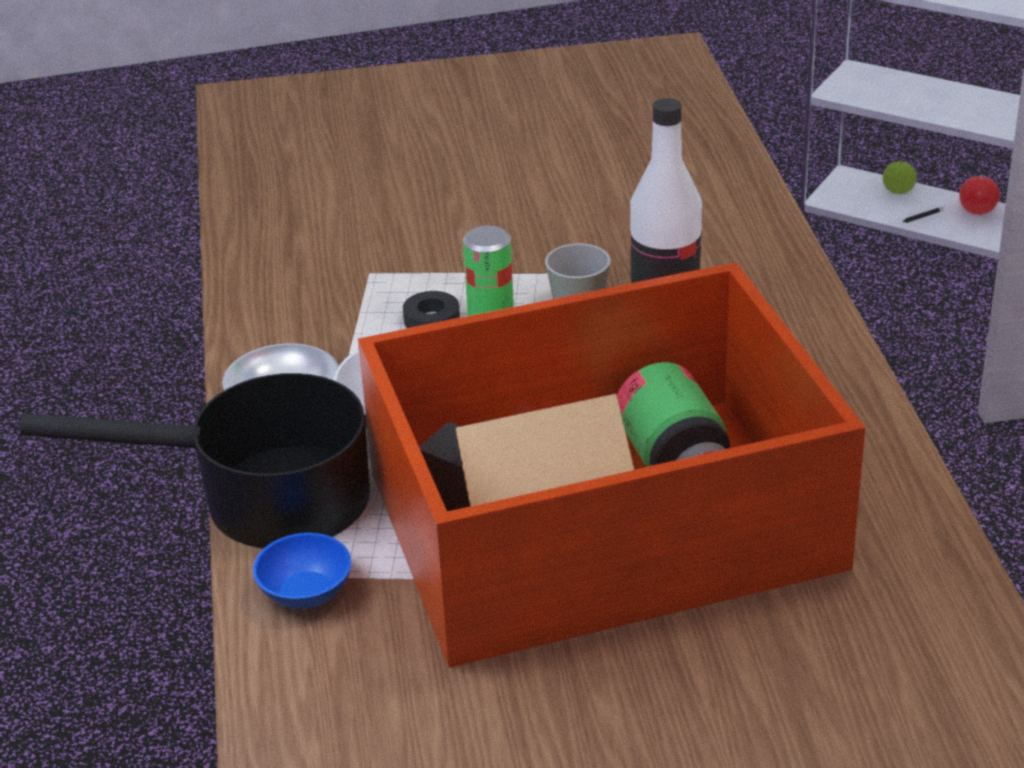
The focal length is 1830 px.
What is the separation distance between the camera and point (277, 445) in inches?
75.98

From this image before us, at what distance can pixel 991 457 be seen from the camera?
313.2 centimetres

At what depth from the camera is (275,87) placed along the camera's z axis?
263.7 cm

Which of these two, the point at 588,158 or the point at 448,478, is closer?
the point at 448,478

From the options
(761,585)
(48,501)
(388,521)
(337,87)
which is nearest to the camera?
(761,585)

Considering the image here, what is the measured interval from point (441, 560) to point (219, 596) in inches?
10.99

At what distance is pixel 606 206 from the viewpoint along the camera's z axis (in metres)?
2.323

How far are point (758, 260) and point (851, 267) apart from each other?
148.9 cm

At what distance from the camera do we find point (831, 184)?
12.729 ft

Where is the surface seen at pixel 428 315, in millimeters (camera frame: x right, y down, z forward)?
(-96, -79, 2100)

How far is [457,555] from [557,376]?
1.130 ft

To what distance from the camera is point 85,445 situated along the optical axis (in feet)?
10.709

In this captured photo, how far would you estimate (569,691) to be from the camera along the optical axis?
1631mm

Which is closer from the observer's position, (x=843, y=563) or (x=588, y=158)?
(x=843, y=563)

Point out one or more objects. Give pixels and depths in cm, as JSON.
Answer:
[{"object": "bowl", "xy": [302, 570], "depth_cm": 177.1}, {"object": "pot", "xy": [260, 443], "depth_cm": 192.1}]

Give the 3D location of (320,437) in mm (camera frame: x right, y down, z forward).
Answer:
(-201, 56, 1921)

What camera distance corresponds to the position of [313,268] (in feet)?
7.317

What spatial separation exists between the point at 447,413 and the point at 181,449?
1475mm
